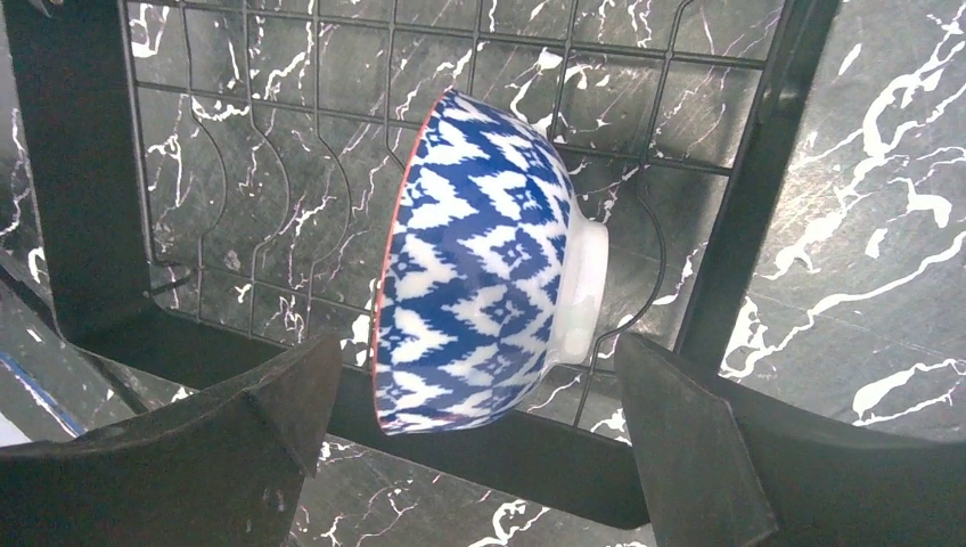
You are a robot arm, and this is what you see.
In the picture, would the blue-patterned bowl at (494, 267) be moved right or left to get to the dish rack at (203, 278)? Left.
Against the dish rack at (203, 278) as a reference, what is the depth of the blue-patterned bowl at (494, 267) relative to the camera? Answer farther or closer. Closer.
